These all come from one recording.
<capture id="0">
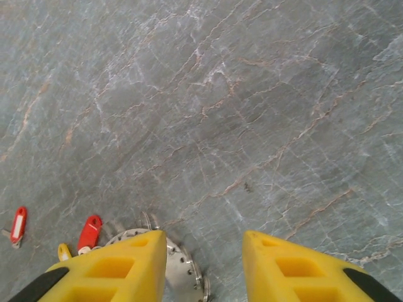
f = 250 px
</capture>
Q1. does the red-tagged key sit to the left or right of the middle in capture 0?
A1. left

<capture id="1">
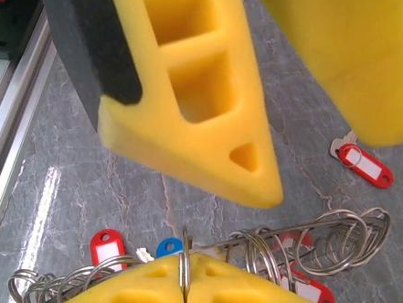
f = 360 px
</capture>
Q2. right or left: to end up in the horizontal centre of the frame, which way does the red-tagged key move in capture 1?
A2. left

